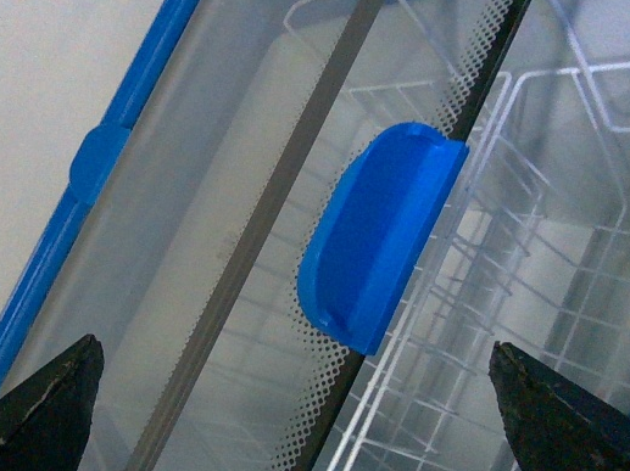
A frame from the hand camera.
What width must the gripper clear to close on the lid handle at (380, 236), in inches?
1.5 inches
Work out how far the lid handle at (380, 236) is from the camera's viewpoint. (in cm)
17.0 centimetres
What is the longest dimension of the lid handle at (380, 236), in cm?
8.0 centimetres
